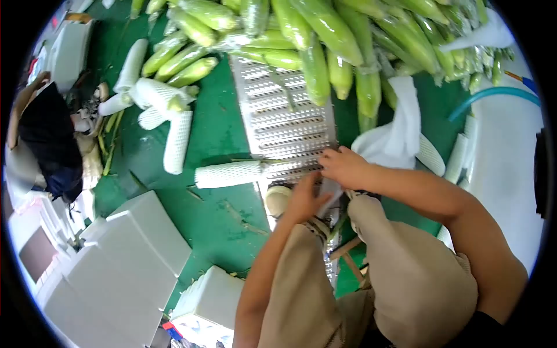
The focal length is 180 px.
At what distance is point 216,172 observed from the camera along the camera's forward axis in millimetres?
495

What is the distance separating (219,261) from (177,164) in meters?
0.510

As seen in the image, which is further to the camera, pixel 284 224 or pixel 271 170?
pixel 271 170

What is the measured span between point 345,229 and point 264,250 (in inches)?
14.31

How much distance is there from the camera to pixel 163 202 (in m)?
0.634

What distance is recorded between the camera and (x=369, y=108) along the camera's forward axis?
358 mm

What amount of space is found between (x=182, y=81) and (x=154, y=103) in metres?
0.102

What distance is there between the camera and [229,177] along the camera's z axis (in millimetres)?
496

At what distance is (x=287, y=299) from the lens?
24.3 centimetres

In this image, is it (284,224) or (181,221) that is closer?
(284,224)

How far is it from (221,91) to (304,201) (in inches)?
15.05

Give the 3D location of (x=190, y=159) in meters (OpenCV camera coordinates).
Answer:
(-0.294, -0.052, 0.561)

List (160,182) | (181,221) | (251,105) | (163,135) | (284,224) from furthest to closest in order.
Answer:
1. (181,221)
2. (160,182)
3. (163,135)
4. (251,105)
5. (284,224)

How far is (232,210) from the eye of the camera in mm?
613

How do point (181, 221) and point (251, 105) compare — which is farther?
point (181, 221)

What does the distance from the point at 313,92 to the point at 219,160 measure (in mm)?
344

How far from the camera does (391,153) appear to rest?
394 mm

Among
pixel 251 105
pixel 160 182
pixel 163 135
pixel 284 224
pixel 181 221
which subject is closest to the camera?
pixel 284 224

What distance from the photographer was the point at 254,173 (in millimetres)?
492

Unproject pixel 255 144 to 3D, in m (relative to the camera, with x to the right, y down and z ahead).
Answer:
(-0.062, -0.087, 0.512)

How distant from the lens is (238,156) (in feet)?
1.743

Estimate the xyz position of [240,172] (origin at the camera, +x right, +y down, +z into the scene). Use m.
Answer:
(-0.100, -0.005, 0.491)

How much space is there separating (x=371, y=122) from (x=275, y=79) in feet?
0.916
